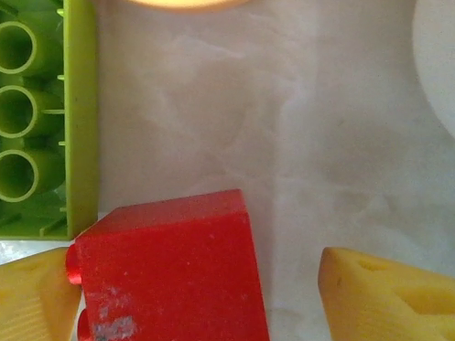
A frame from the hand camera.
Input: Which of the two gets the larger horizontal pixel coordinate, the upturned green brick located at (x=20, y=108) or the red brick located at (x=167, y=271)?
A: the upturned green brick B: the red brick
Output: B
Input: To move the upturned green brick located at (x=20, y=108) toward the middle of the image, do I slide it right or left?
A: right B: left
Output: A
